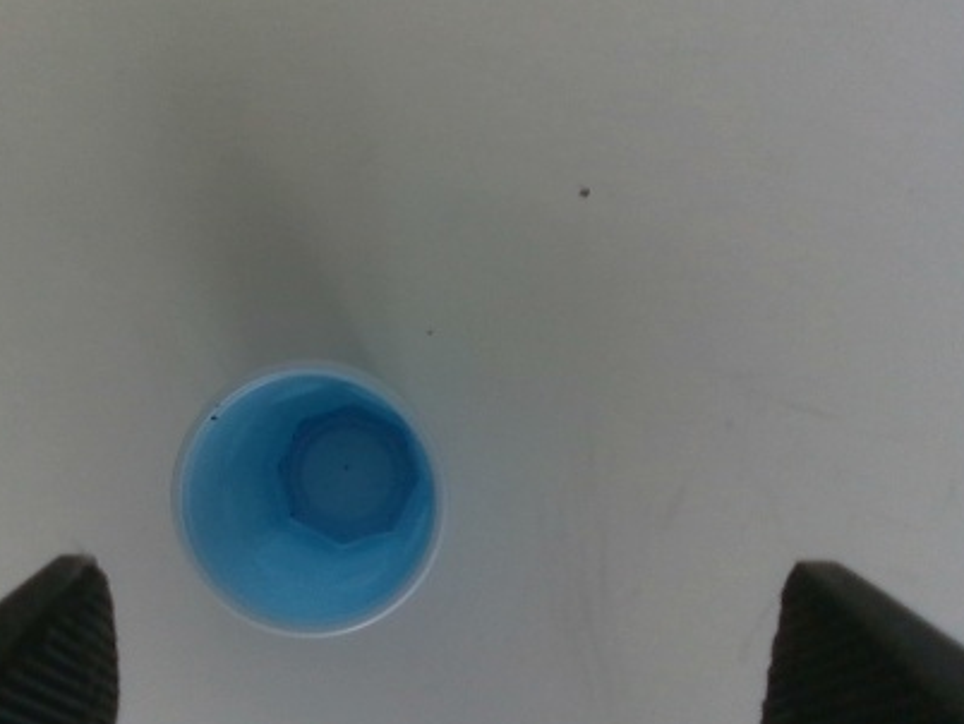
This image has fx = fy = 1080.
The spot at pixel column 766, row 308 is 0 millimeters above the table.
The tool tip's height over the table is 227 millimeters.
